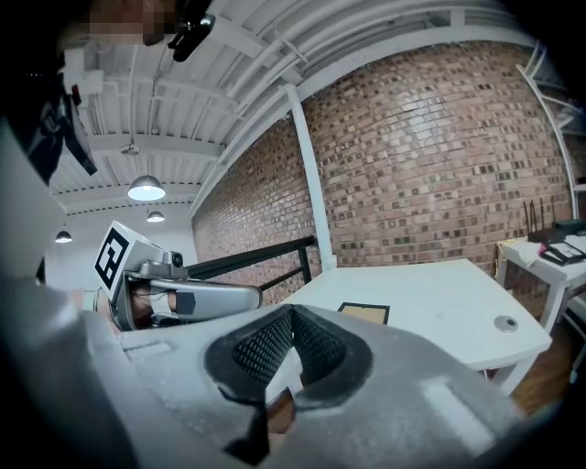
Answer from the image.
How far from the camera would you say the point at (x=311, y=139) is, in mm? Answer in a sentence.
The depth is 1132 millimeters.
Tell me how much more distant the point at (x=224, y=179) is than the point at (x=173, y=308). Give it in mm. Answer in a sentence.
I'd say 2218 millimeters.
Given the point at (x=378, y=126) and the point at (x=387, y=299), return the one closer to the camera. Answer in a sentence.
The point at (x=387, y=299) is closest.
